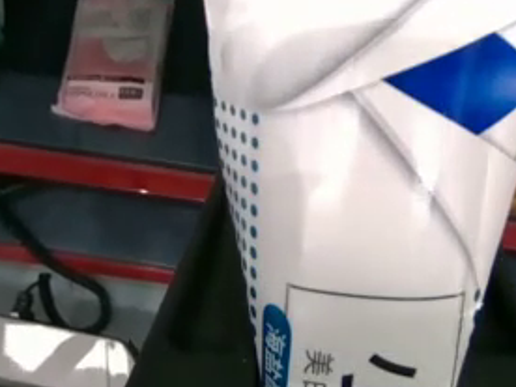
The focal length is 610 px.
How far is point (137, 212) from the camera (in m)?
1.160
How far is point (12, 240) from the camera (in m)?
1.129
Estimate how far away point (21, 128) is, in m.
0.753
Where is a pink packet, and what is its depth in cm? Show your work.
Pixel: (114, 51)
Edges: (69, 40), (165, 55)
Size in the image = sqrt((165 - 69)^2 + (55 - 40)^2) = 97 px
Actual size: about 12.1 cm
Distance from the camera = focal length * actual size / size in the image = 610 * 12.1 / 97 = 76.1 cm
